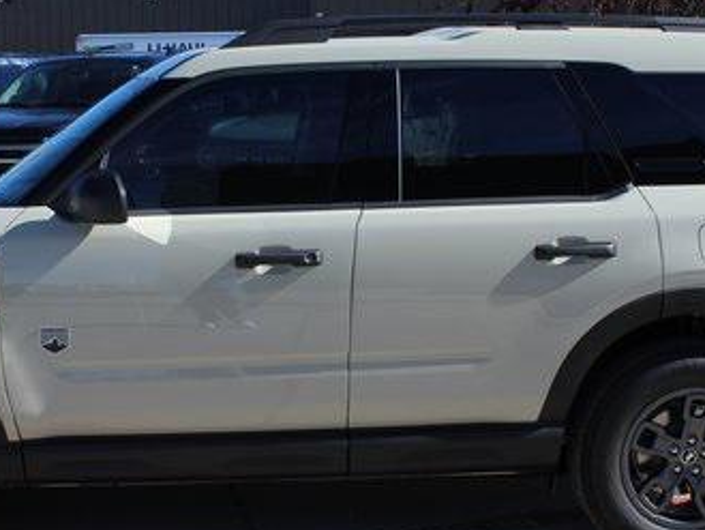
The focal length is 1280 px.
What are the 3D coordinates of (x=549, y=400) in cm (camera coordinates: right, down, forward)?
(70, 48, 462)

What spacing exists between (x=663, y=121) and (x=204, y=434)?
1.99m

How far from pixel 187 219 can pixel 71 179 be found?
43cm

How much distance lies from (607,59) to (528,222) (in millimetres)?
710

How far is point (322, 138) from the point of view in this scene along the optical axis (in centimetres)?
453

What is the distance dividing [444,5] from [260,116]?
23228mm

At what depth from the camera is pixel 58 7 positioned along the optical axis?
126ft

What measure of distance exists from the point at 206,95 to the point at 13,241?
846mm

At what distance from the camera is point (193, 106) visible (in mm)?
4479

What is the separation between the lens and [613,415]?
465cm

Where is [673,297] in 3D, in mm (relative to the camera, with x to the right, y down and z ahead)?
(1121, 113, 4596)

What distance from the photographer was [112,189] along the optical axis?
4.20 m

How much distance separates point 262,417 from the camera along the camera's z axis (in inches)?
175

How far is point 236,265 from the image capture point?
4330 mm

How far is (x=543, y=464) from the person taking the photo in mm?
4699

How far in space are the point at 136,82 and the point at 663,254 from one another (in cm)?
200

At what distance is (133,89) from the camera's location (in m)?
4.62

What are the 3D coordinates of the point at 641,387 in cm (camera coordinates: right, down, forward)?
(102, 43, 464)
